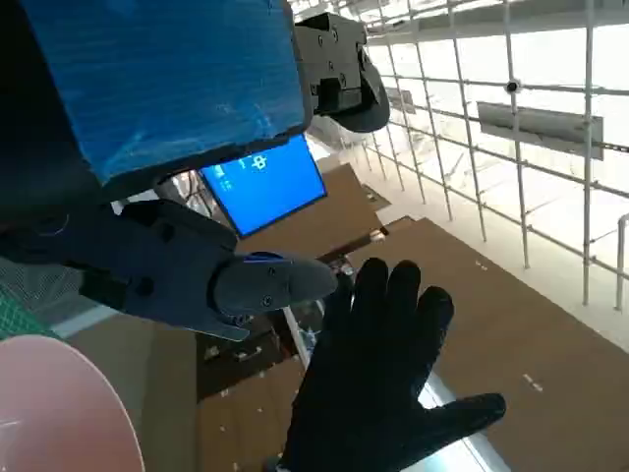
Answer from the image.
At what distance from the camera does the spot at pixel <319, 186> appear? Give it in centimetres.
117 centimetres
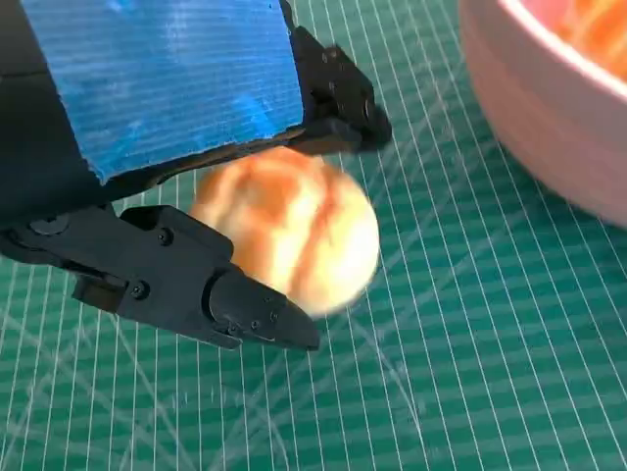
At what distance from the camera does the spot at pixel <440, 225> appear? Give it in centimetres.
18 centimetres
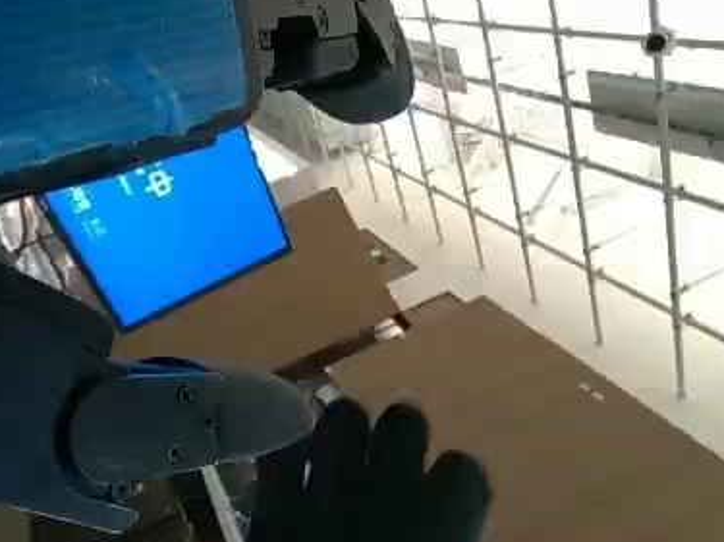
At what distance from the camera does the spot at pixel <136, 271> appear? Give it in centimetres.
109 centimetres
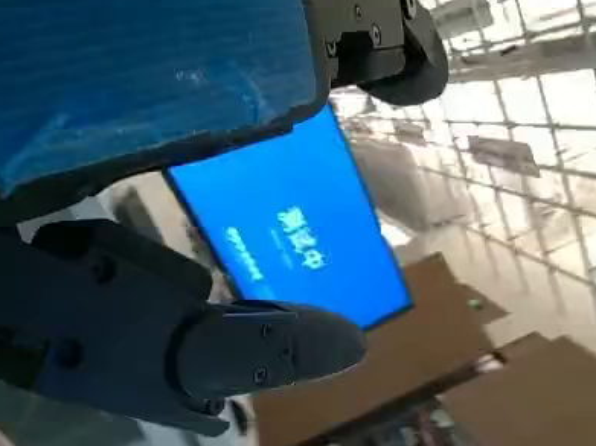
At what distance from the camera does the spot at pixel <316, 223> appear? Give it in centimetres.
115 centimetres
